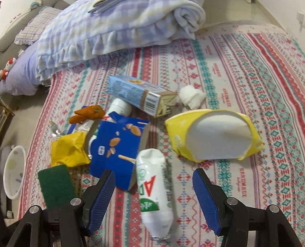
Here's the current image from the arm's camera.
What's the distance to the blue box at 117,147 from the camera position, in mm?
It's about 210 millimetres away.
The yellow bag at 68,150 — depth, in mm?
I'd estimate 237 millimetres.
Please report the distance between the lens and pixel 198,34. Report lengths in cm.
Its depth is about 34.1 centimetres.
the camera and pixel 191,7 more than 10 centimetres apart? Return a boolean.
true
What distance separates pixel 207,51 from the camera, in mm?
That's 300 millimetres.
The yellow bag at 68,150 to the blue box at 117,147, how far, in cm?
It comes to 10.1 centimetres.
